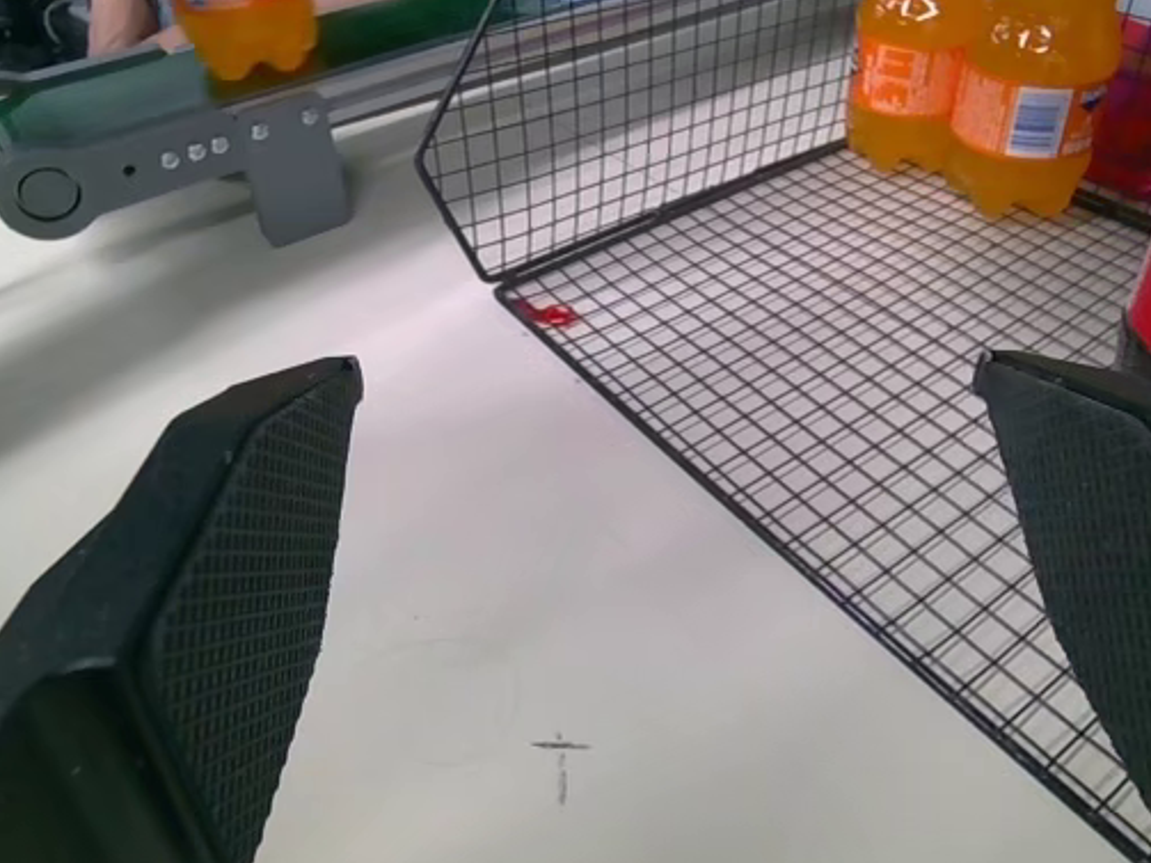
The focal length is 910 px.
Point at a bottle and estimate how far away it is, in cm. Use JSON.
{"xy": [1042, 62], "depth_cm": 37.2}
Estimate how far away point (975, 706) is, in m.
0.233
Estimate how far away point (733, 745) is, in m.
0.227
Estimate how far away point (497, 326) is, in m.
0.374
